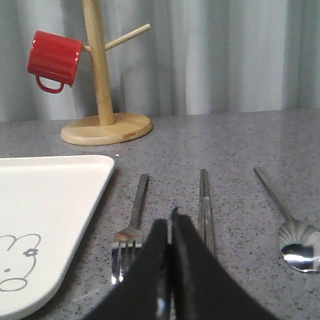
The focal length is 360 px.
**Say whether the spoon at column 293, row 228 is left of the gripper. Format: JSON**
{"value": false}

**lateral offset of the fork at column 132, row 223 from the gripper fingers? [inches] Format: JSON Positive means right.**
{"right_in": -1.3}

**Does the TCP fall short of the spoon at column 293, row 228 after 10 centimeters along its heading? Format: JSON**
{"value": true}

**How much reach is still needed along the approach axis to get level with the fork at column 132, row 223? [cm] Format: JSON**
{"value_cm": 18.6}

